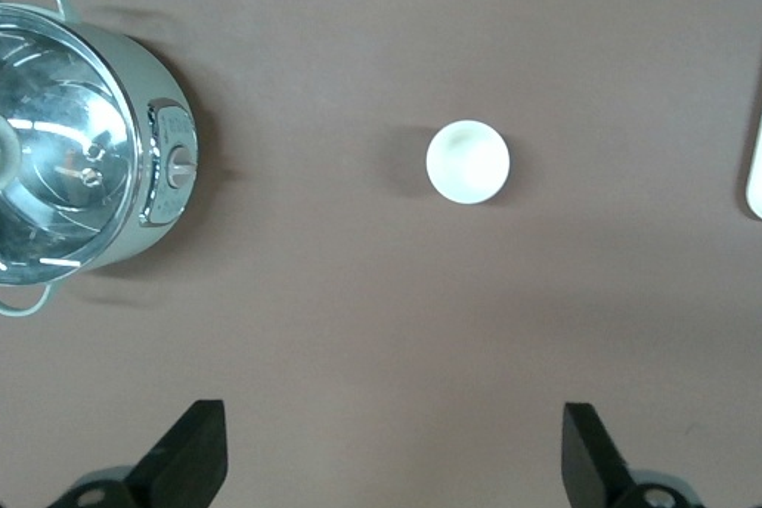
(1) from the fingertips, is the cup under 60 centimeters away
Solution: Yes.
